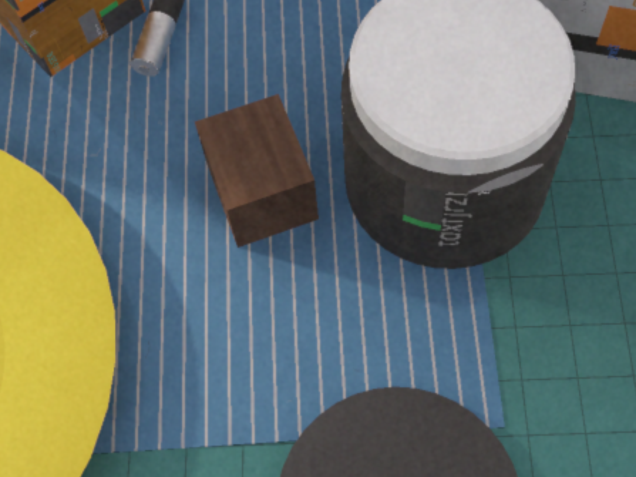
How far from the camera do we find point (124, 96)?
1.550 ft

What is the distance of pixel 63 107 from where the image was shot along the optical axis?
1.546 feet

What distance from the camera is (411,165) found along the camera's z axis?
1.175 feet

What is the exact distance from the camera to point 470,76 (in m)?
0.35

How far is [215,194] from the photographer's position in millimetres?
447

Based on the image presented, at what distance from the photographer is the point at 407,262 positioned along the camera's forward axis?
0.43 metres

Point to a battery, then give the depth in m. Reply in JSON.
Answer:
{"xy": [158, 27], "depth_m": 0.472}

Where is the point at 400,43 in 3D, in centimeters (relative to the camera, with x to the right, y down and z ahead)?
(3.0, -7.2, 36.3)

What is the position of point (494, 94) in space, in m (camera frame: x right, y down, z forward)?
(0.063, -0.051, 0.351)

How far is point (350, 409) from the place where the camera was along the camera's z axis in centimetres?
39.8

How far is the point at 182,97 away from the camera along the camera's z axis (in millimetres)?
471
